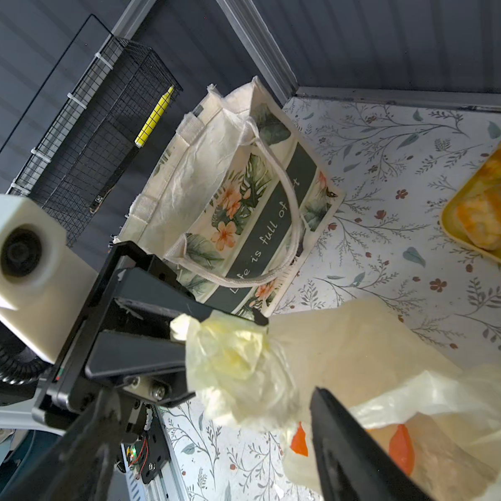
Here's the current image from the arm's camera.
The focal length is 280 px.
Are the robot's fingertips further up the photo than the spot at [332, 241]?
No
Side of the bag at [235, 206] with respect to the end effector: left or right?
Right
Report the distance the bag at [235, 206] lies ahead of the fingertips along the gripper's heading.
30.6 cm
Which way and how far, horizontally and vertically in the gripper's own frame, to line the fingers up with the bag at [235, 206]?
3.0 cm right; 4.3 cm down
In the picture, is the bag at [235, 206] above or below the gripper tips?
Above
